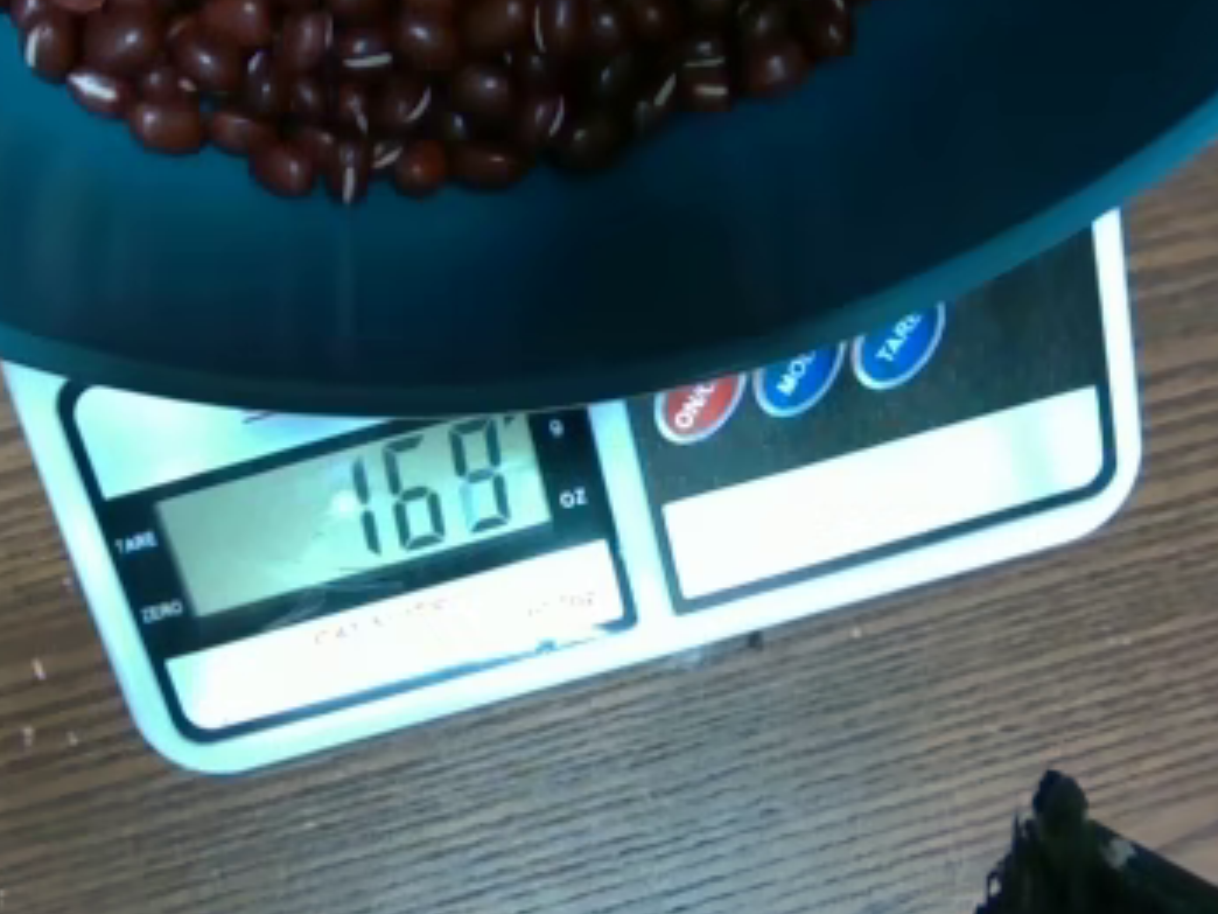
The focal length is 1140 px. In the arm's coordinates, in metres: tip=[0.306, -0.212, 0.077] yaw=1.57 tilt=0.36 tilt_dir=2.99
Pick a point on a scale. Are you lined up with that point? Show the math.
Scale: pixel (358, 572)
Where the gripper would land: (449, 651)
Offset right in the picture ≈ -0.013 m
Offset up in the picture ≈ 0.011 m
Picture right, in the arm's axes = (cos(yaw), sin(yaw)) = (cos(1.57), sin(1.57)) = (0.001, 1.000)
Picture up, in the arm's axes = (-sin(yaw), cos(yaw)) = (-1.000, 0.001)
Move = offset right × picture right + offset up × picture up = -0.013 × (0.001, 1.000) + 0.011 × (-1.000, 0.001) = (-0.011, -0.013) m
New position = tip + move = (0.306, -0.212) + (-0.011, -0.013) = (0.295, -0.225) m
Length of the move = √((-0.011)² + (-0.013)²) = 0.017 m
Lined up (within 0.02 m)? 0.017 < 0.02, so yes
